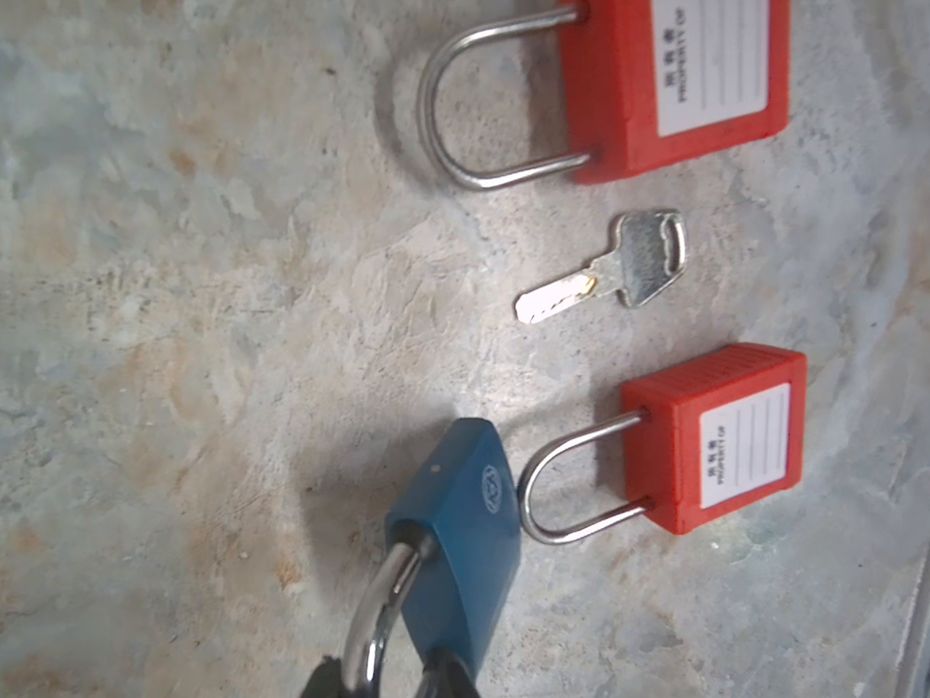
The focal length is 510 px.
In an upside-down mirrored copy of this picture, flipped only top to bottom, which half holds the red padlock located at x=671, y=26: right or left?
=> Right
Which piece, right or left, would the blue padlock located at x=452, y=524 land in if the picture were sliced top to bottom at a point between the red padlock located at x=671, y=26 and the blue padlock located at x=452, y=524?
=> Left
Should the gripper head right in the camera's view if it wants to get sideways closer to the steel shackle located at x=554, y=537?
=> Yes
